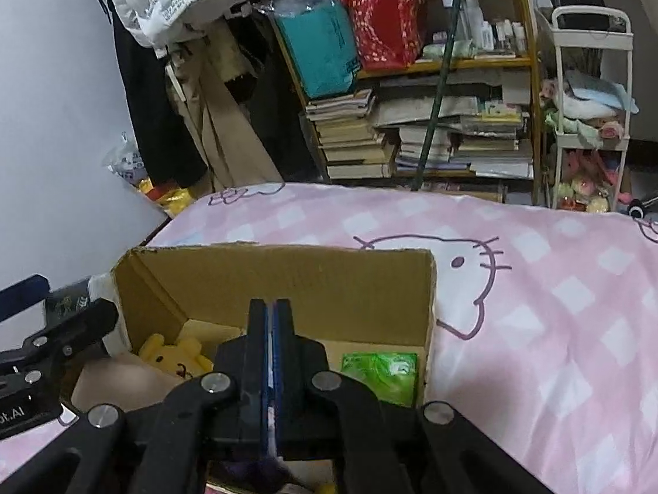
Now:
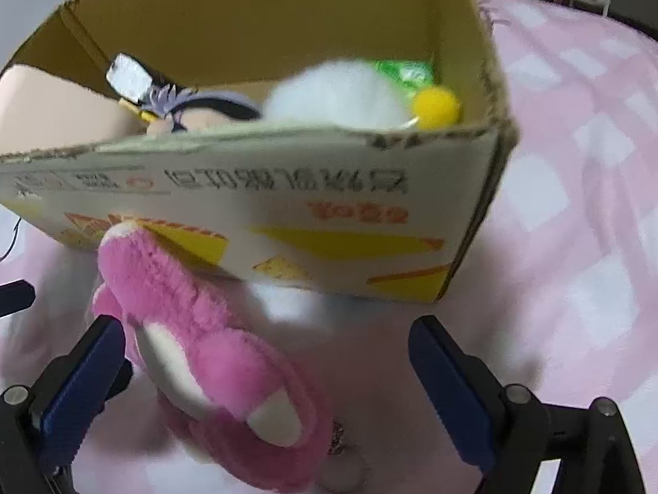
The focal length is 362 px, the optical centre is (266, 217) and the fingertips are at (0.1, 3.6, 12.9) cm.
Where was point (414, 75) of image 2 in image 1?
[400, 369]
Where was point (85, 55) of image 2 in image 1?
[154, 296]
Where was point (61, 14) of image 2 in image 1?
[129, 258]
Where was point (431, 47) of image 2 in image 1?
[423, 339]
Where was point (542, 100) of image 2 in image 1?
[520, 358]
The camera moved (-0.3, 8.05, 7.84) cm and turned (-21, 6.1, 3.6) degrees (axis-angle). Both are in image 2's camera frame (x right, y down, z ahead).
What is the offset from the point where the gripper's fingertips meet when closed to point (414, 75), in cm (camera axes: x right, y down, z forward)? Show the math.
Match in image 1: (400, 369)
Lens distortion: too large to triangulate
Estimated depth ≈ 15.9 cm
Right of the camera ≈ 7.4 cm
Down from the camera ≈ -7.1 cm
From the fingertips = (right, down, depth) − fingertips = (7.4, -7.1, 15.9) − (0.1, 3.6, 12.9) = (7.3, -10.7, 3.0) cm
If I closed now, would that point be between the fingertips? no
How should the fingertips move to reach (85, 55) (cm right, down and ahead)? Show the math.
Match in image 1: (154, 296)
Lens distortion: too large to triangulate
Estimated depth ≈ 22.6 cm
Right of the camera ≈ -13.6 cm
Down from the camera ≈ -12.2 cm
From the fingertips = (right, down, depth) − fingertips = (-13.6, -12.2, 22.6) − (0.1, 3.6, 12.9) = (-13.7, -15.8, 9.7) cm
If I closed now, would that point be between the fingertips? no
